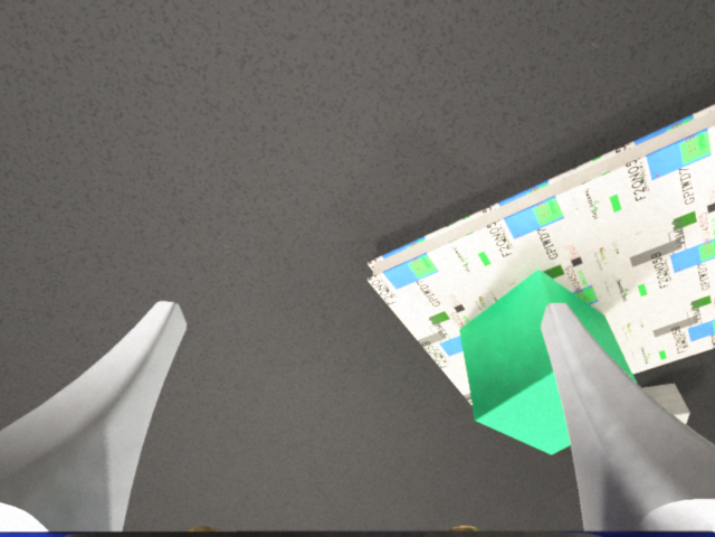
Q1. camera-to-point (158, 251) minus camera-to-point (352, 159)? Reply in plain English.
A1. The gap is 1.3 in.

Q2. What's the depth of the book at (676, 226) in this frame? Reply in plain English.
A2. That's 7.6 in.

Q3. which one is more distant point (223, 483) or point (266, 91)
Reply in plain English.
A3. The more distant is point (223, 483).

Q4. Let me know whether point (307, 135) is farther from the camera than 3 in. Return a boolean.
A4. True

